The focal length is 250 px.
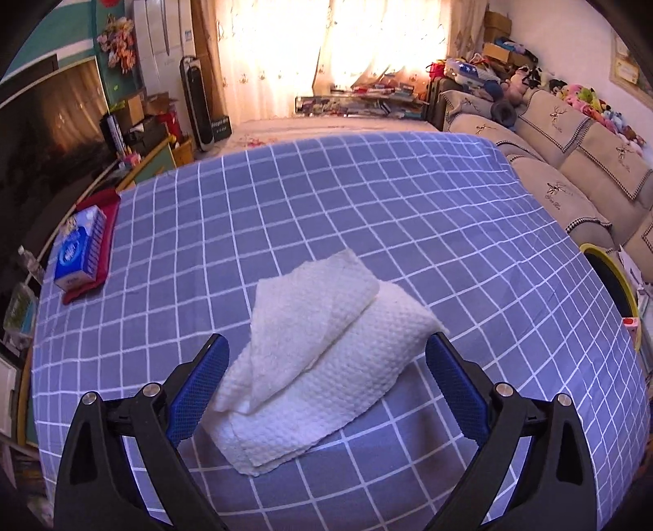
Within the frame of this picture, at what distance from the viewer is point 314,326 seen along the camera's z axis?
126 mm

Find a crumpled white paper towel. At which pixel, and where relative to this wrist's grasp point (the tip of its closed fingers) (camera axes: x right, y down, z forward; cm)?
[323, 347], offset (-0.1, 0.4, -0.9)

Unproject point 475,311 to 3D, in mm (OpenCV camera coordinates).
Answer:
(102, 29, 148)

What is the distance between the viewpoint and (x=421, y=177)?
0.243m

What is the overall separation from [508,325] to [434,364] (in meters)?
0.090

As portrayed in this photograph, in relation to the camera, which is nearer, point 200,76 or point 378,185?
point 378,185

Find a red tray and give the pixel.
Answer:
(108, 221)

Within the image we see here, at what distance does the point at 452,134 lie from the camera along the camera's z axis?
291 mm

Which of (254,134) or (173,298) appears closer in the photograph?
(173,298)

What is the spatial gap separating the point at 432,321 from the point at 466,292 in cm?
7.3

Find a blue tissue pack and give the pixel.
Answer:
(78,249)

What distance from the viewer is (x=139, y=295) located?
15.4 cm

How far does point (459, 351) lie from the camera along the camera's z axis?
0.131 meters

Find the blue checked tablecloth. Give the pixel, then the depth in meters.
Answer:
(367, 213), 0.208 meters

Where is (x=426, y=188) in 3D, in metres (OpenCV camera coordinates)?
(0.105, -0.083, 0.235)

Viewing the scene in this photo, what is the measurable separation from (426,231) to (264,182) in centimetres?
15.3

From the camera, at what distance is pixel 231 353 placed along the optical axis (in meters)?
0.132

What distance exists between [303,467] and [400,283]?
12.7 cm

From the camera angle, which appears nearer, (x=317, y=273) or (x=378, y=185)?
(x=317, y=273)

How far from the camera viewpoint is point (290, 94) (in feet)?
6.691

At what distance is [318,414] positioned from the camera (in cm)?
10.8
